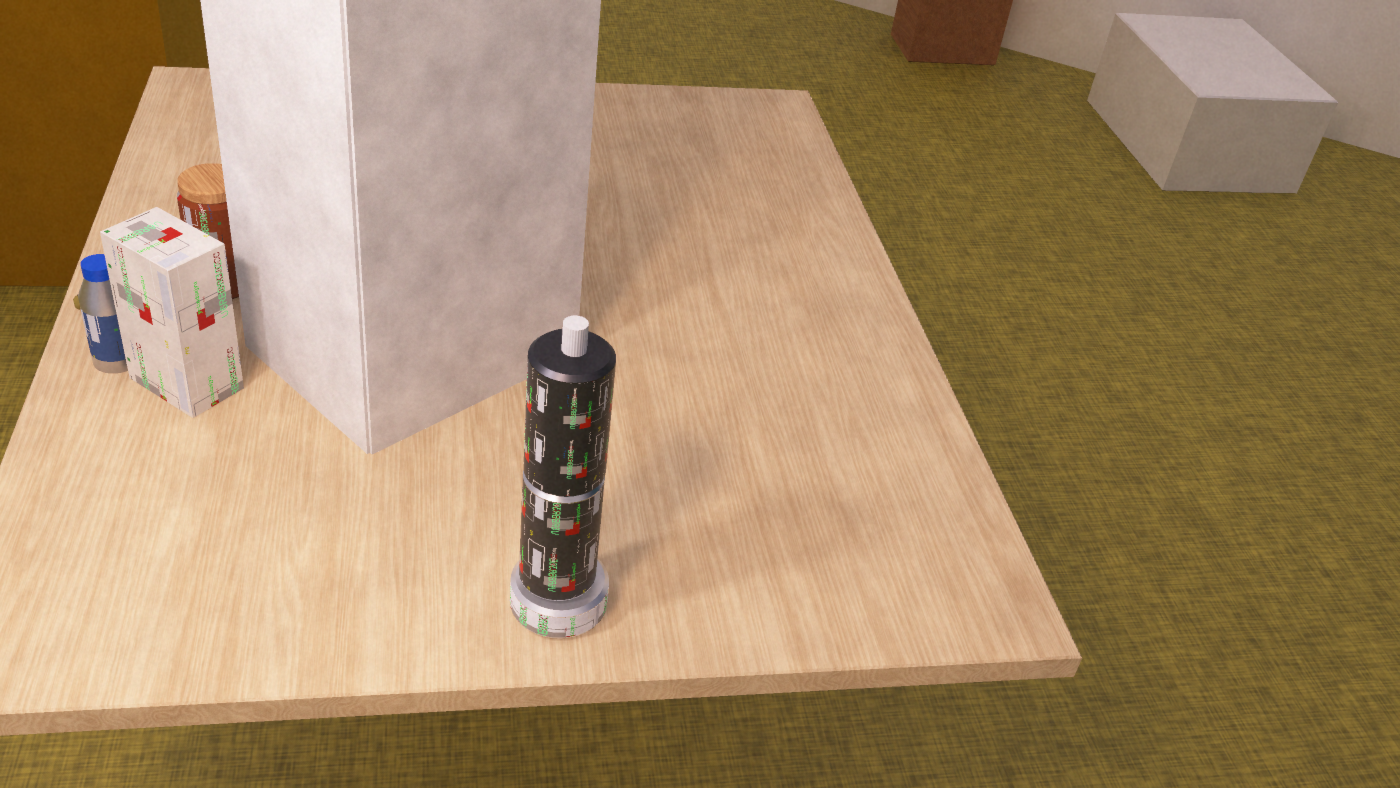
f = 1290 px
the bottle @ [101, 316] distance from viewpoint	1.27 meters.
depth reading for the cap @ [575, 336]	0.95 meters.
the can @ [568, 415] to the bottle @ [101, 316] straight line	0.58 meters.
